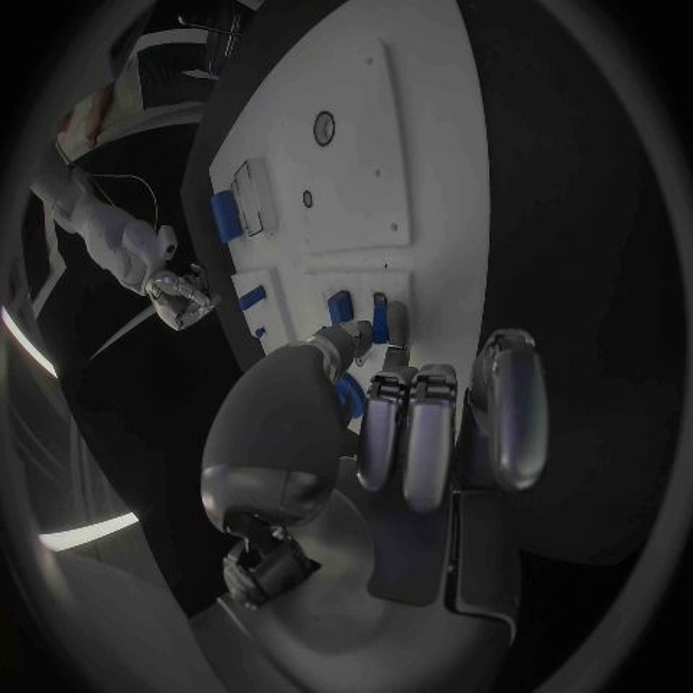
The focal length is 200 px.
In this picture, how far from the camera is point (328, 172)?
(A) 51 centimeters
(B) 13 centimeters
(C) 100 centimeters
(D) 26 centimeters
B

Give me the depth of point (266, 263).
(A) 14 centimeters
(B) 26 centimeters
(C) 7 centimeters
B

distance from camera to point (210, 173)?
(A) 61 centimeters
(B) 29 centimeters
B

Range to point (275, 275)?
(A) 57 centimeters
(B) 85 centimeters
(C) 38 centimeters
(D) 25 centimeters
D

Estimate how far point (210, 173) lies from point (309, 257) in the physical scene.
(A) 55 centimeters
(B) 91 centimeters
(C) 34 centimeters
C

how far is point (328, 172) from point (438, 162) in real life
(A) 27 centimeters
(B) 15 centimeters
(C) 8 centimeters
C

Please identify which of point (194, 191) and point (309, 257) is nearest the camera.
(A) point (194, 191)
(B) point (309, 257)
B

